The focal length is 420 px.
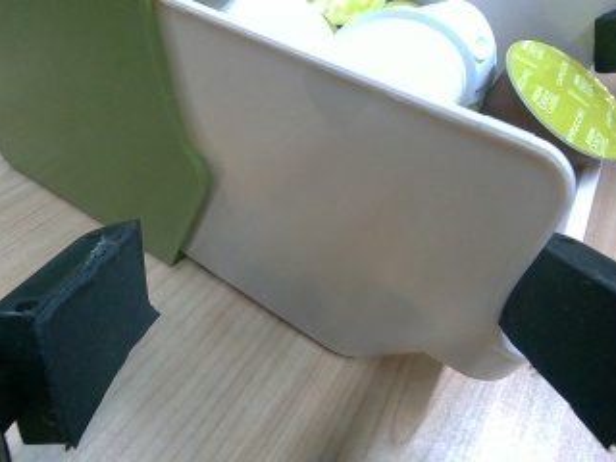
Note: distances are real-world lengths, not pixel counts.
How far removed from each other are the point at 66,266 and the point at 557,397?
6.70 inches

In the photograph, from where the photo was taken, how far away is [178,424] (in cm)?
14.0

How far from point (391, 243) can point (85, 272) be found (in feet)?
0.200

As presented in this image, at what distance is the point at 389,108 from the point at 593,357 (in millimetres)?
52

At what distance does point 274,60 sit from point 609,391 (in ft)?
0.257

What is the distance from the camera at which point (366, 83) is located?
71 mm

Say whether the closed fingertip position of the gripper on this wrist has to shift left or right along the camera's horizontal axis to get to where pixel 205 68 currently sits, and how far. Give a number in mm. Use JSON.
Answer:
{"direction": "left", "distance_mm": 25}

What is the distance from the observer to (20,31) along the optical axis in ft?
0.405

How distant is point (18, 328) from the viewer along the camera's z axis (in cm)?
5.9

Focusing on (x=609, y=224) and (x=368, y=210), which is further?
(x=609, y=224)

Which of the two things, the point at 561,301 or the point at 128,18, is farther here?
the point at 128,18

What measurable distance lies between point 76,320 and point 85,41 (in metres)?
0.081

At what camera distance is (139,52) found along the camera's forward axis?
0.101 meters

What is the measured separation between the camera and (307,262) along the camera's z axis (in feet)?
0.391

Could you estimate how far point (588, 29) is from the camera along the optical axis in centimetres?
16.3

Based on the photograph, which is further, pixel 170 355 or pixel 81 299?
pixel 170 355

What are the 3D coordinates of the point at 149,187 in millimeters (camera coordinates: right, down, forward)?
(-56, -15, 143)

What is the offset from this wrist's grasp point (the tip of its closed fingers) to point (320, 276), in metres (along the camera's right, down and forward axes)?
(0.001, 0.005, 0.006)

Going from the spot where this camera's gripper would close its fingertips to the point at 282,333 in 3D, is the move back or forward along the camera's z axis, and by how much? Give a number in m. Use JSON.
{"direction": "forward", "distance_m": 0.052}

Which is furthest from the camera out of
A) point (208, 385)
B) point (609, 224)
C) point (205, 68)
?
point (609, 224)

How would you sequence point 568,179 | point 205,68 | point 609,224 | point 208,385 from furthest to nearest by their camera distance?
point 609,224, point 208,385, point 205,68, point 568,179

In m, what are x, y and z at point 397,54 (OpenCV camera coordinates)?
(0.031, -0.061, 0.146)

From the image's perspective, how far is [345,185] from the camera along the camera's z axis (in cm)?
8.8

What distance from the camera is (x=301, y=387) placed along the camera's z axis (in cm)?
15.3

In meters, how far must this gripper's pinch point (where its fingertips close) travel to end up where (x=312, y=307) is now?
0.033

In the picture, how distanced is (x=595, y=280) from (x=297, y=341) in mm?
113

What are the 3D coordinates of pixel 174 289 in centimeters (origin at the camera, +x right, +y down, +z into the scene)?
(-5.7, 2.5, 17.4)
